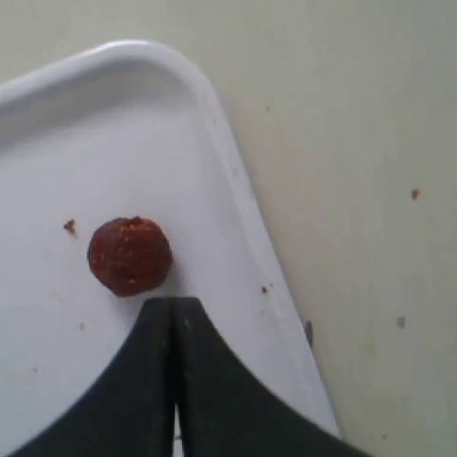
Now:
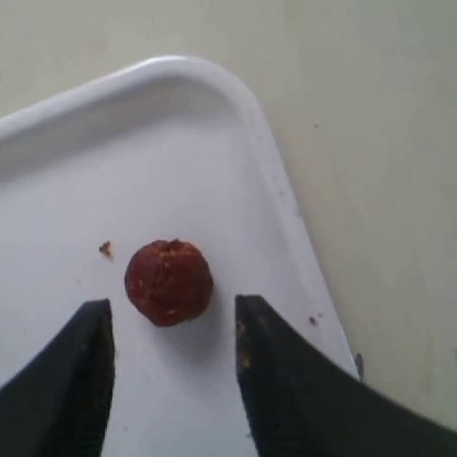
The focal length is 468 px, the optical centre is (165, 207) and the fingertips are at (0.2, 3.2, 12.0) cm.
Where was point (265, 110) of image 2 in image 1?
[219, 93]
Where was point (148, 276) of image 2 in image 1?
[109, 249]
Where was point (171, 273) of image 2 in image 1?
[131, 247]
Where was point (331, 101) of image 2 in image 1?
[282, 85]
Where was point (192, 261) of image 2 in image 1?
[151, 237]
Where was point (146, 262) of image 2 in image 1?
[107, 237]
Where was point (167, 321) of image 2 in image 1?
[128, 290]
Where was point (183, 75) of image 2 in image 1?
[140, 59]
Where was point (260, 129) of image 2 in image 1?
[215, 112]
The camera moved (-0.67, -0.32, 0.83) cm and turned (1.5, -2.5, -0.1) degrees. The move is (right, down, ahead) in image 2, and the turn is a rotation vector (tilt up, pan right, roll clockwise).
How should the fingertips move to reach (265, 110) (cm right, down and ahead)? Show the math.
Same point in image 1: (219, 93)
Lens distortion: small
Corrected for the turn = (219, 93) rotated by (-1.5, 2.5, 0.1) degrees = (240, 105)
Disparity in x = 240 - 265 = -25 px
Pixels from centre = 240 - 165 = 75 px
Depth = (focal length * move right - pixels from centre * move ahead) / disparity = (468 * (-0.67) - 75 * 0.83) / (-25) = (-313.56 - 62.25) / (-25) = -375.81 / (-25) = 15.0 cm
Right of the camera = (x - centre x) * depth / focal length = (265 - 165) * 15.0 / 468 = 3.2 cm
Down from the camera = (y - centre y) * depth / focal length = (110 - 207) * 15.0 / 468 = -3.1 cm
From the fingertips = (right, down, depth) - fingertips = (3.2, -3.1, 15.0) - (0.2, 3.2, 12.0) = (3.0, -6.3, 3.0) cm
Would closing now pinch that exact spot? no
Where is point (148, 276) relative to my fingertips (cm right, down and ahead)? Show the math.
Same point in image 1: (109, 249)
Lens distortion: small
Corrected for the turn = (109, 249) rotated by (-1.5, 2.5, 0.1) degrees = (129, 261)
Disparity in x = 129 - 148 = -19 px
Pixels from centre = 129 - 165 = -36 px
Depth = (focal length * move right - pixels from centre * move ahead) / disparity = (468 * (-0.67) - (-36) * 0.83) / (-19) = (-313.56 - (-29.88)) / (-19) = -283.68 / (-19) = 14.9 cm
Right of the camera = (x - centre x) * depth / focal length = (148 - 165) * 14.9 / 468 = -0.5 cm
Down from the camera = (y - centre y) * depth / focal length = (276 - 207) * 14.9 / 468 = 2.2 cm
From the fingertips = (right, down, depth) - fingertips = (-0.5, 2.2, 14.9) - (0.2, 3.2, 12.0) = (-0.7, -1.0, 2.9) cm
Would closing now pinch that exact spot? no
